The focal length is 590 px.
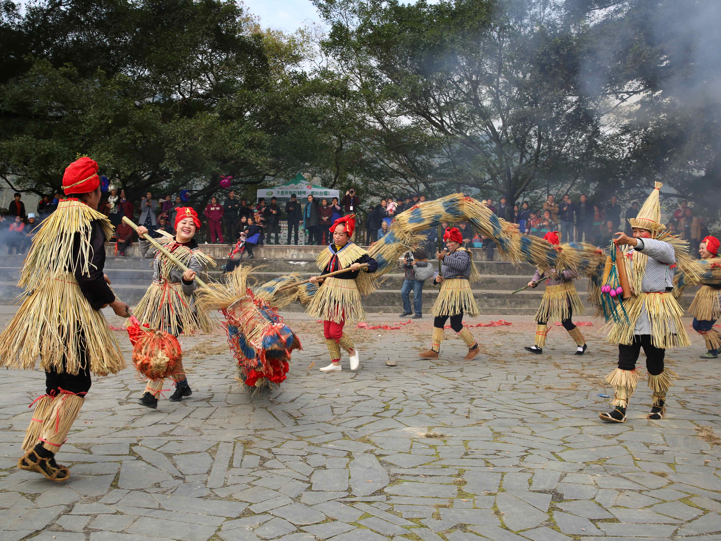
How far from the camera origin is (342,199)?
1944cm

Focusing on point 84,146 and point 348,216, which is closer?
point 348,216

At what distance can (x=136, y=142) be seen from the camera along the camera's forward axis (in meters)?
16.8

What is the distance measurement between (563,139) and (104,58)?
14.6 m

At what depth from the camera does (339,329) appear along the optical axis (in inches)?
260

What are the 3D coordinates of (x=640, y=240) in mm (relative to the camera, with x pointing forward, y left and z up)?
(4597, -2159, 227)

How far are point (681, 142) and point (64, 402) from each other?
53.8 ft

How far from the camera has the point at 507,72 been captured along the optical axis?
18508 mm

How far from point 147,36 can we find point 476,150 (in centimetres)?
1161

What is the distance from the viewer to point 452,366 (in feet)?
23.5

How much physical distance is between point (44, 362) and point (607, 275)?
4.47 meters

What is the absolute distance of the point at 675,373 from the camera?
6.69 m

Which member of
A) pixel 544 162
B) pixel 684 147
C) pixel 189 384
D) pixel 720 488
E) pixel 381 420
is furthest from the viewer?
pixel 544 162

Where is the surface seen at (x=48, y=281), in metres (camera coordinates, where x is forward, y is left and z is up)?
(3.49, 1.87, -0.07)

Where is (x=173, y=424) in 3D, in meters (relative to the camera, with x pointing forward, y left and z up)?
(4.56, 1.46, -1.20)

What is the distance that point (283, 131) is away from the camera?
1993 cm

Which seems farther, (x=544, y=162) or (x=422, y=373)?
(x=544, y=162)

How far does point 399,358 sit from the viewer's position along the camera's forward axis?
7643mm

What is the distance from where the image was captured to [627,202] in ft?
61.0

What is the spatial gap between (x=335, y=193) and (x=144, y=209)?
572 centimetres

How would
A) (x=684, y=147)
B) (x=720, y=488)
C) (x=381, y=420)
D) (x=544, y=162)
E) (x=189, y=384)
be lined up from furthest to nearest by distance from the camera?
(x=544, y=162)
(x=684, y=147)
(x=189, y=384)
(x=381, y=420)
(x=720, y=488)

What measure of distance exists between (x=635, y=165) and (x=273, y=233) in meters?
11.8

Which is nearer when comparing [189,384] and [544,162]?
[189,384]
